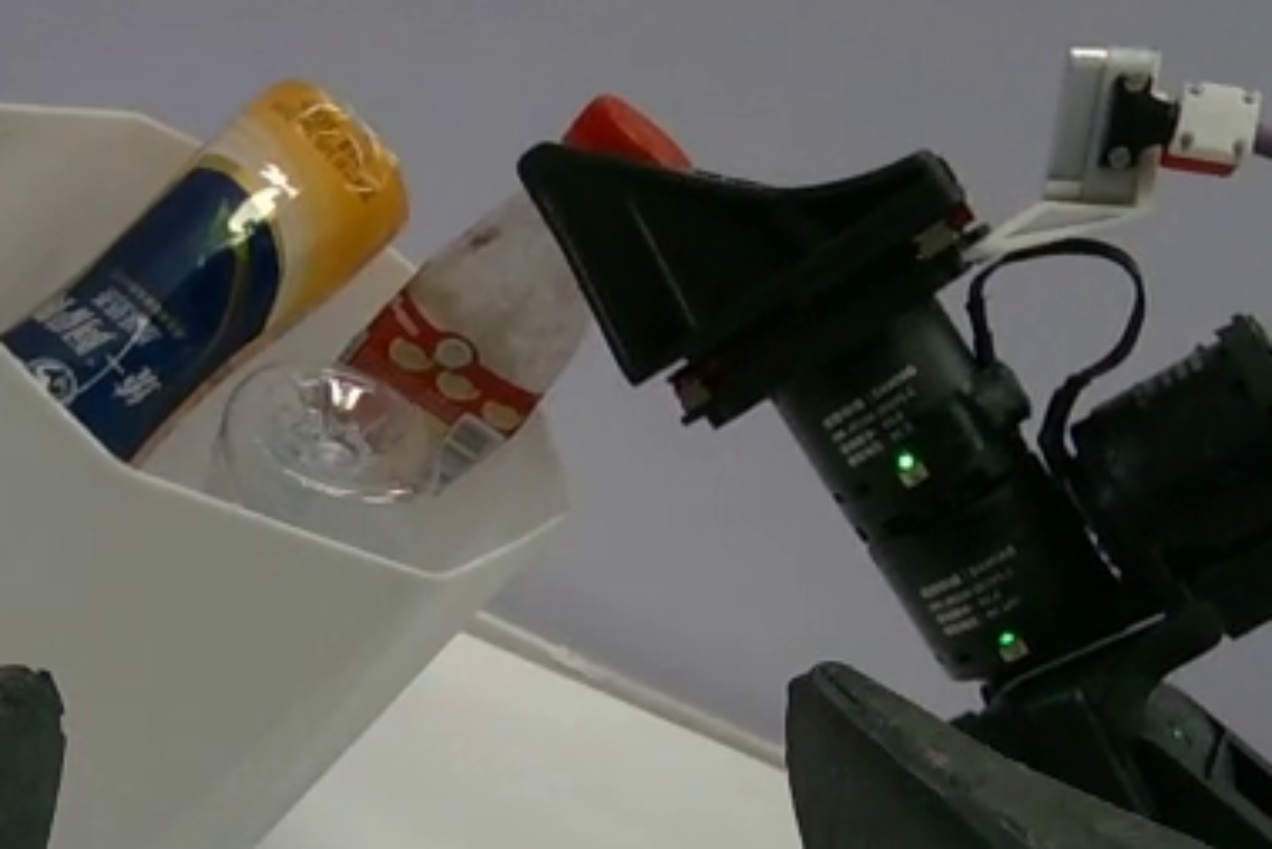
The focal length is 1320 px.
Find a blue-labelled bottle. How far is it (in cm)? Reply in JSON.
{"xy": [290, 196], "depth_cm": 41.1}
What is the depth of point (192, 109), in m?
0.71
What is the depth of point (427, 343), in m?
0.43
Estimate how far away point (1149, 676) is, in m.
0.35
